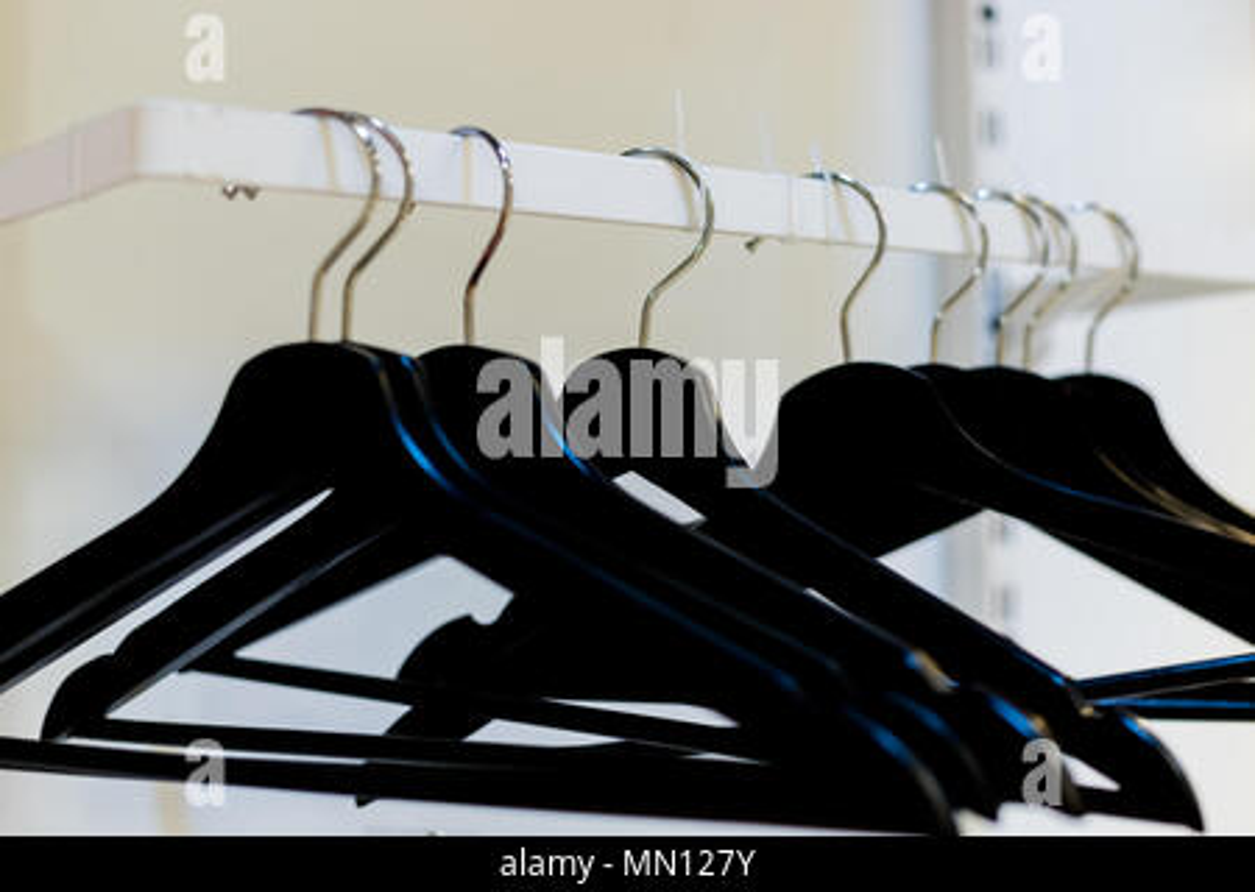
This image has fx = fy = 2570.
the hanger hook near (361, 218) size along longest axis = 3.5 inches
